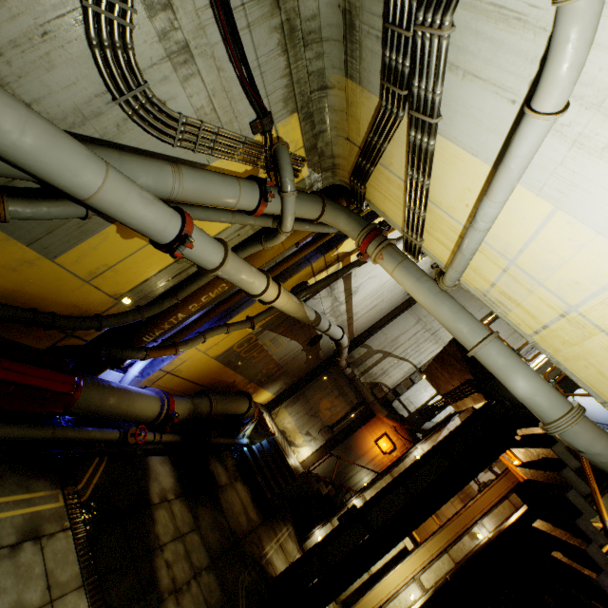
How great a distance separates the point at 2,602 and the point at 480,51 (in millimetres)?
7480

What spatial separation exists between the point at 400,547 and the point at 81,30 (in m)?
16.2

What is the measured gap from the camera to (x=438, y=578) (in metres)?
10.8

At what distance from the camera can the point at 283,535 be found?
36.4ft

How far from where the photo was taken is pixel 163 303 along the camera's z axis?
619 centimetres

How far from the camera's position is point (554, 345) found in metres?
4.32

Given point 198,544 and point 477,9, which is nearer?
point 477,9

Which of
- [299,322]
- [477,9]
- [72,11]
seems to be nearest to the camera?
[477,9]

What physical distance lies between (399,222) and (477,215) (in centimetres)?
214

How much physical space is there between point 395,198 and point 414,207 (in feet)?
1.98

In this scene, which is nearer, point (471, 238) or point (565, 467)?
point (471, 238)

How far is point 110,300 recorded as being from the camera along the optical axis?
18.6 feet

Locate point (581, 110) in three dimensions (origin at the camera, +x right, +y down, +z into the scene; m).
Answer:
(2.29, -1.59, 2.51)

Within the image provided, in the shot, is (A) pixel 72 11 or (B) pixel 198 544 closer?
(A) pixel 72 11

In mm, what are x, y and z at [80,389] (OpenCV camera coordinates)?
(-3869, 1487, 5258)

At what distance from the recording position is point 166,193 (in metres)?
4.02

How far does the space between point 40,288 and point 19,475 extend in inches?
106

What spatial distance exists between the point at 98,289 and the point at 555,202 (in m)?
6.62

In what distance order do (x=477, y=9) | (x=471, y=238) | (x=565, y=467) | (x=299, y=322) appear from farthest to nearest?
(x=299, y=322) > (x=565, y=467) > (x=471, y=238) > (x=477, y=9)

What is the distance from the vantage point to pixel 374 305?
49.9ft

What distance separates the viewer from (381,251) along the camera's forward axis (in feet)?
20.1

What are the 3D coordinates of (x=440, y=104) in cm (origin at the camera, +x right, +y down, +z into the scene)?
(155, -227, 346)

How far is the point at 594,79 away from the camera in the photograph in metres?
2.33
